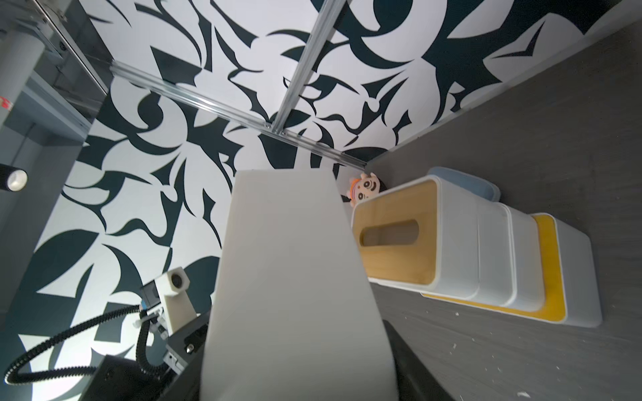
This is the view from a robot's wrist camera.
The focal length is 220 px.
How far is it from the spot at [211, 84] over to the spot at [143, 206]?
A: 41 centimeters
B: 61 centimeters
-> A
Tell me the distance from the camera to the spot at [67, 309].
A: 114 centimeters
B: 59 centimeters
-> B
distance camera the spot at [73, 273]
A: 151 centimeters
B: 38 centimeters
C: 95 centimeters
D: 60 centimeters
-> D
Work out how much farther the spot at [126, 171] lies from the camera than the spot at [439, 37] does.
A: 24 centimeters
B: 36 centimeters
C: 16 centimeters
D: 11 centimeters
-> A
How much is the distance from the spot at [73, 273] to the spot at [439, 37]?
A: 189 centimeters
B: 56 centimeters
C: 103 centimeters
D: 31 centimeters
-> C
